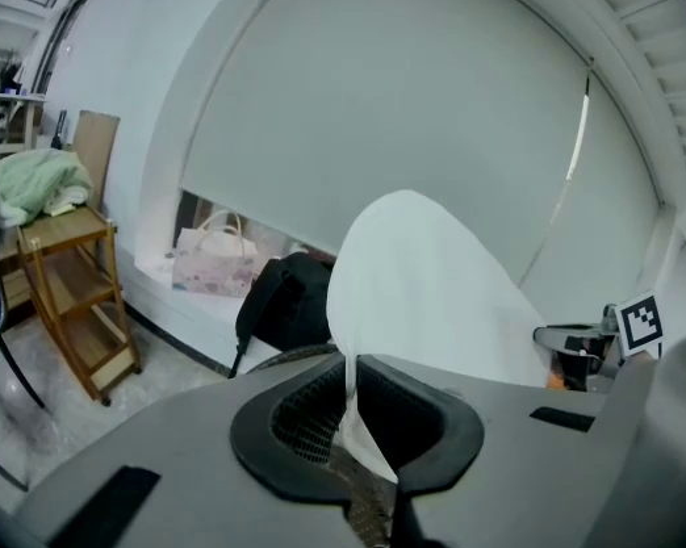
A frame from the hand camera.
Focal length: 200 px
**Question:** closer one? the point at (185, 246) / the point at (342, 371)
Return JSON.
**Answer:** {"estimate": "point at (342, 371)"}

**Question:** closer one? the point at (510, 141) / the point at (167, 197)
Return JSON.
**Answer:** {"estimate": "point at (510, 141)"}

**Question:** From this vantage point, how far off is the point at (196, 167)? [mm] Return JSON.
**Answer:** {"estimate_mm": 688}

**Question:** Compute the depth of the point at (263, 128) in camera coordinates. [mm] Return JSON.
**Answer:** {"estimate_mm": 630}

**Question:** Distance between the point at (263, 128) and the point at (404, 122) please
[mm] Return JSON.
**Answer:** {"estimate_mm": 543}

